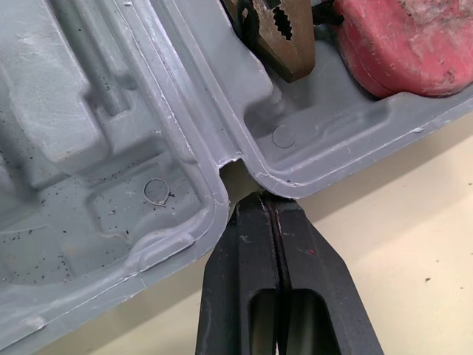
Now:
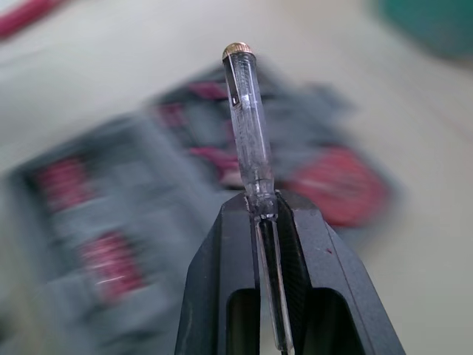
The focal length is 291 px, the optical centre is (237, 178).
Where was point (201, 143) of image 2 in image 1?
out of view
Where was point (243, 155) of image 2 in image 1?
moved
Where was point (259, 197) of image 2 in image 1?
moved
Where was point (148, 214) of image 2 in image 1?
out of view
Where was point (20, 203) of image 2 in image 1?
out of view
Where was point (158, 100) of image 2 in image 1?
out of view
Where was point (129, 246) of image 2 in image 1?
out of view
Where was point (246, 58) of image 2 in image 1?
moved
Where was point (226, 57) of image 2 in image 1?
moved
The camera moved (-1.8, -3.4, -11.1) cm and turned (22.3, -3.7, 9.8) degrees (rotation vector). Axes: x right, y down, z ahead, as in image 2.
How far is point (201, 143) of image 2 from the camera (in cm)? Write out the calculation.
In image 1: out of view, so can't triangulate
Depth: about 24.0 cm
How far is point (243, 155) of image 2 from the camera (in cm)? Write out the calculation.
In image 1: it moved, so can't triangulate
Depth: about 10.2 cm
